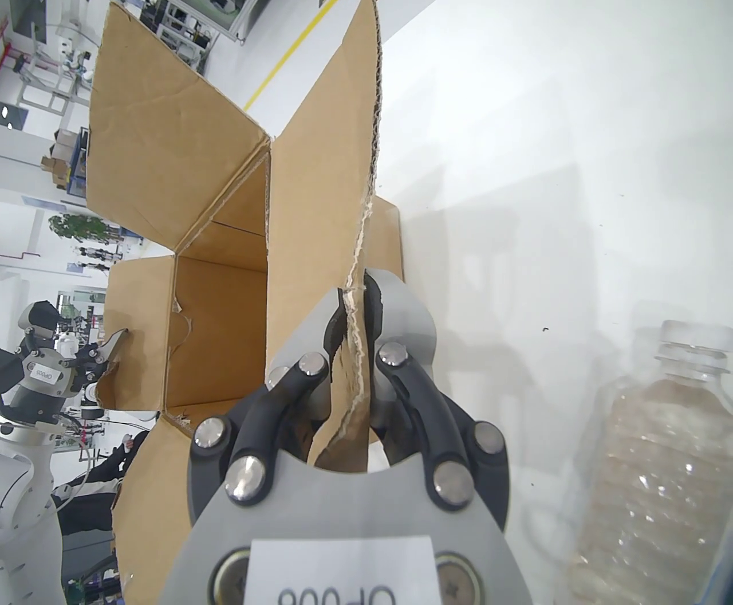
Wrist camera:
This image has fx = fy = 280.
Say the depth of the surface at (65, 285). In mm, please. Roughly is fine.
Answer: ~5479 millimeters
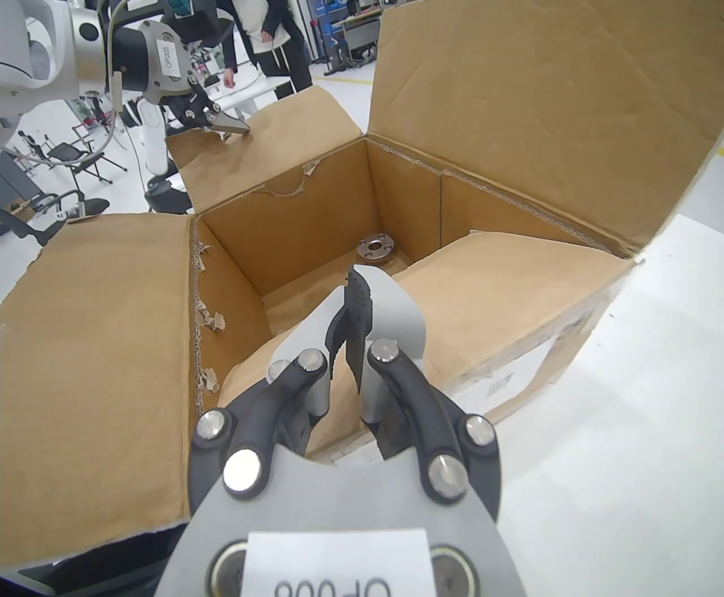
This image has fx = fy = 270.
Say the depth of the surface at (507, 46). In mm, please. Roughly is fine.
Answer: ~171 millimeters
